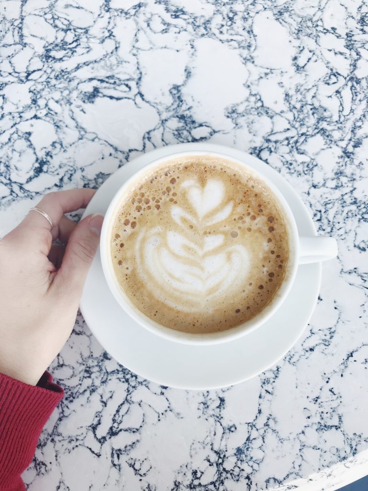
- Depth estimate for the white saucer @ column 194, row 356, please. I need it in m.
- 0.42 meters.
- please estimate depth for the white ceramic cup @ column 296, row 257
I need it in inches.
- 16 inches.
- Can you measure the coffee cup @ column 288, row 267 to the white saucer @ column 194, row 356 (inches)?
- 3 inches.
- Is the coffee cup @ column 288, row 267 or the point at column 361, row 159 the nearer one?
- The coffee cup @ column 288, row 267.
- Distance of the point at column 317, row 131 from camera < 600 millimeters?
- Yes.
